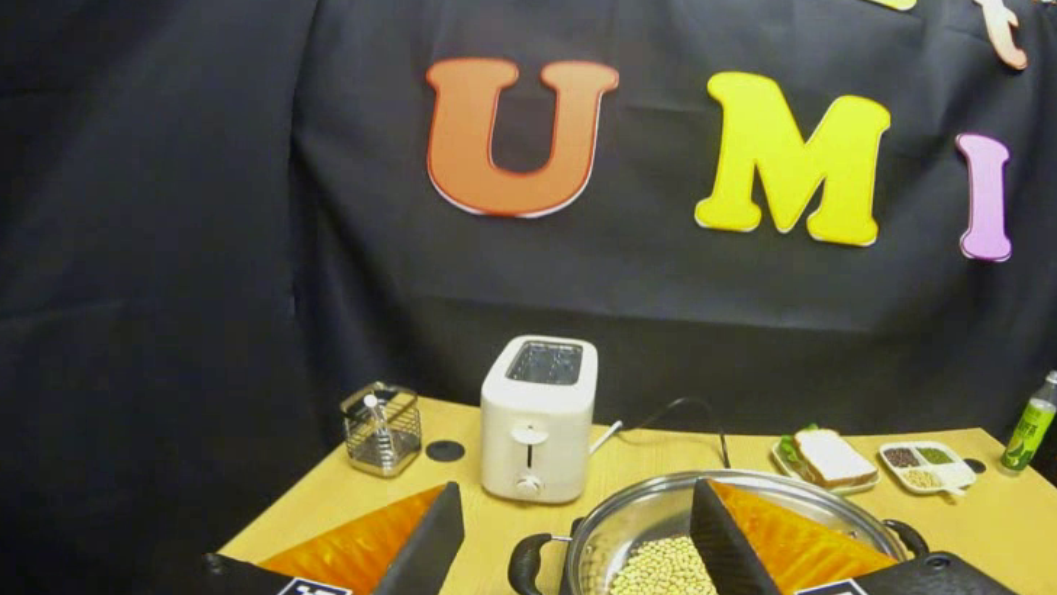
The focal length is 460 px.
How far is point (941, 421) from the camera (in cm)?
77.1
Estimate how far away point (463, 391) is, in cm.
78.5
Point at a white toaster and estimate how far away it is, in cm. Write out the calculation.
Location: (541, 378)
Edges: (482, 413), (590, 423)
Apparent span = √((590 − 482)² + (423 − 413)²) = 108 px
Actual span ≈ 11.5 cm
Distance from the camera = focal length × actual span / apparent span = 460 × 11.5 / 108 = 49.0 cm
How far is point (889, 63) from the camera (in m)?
0.67
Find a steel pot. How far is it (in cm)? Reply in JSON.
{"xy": [644, 515], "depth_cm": 35.9}
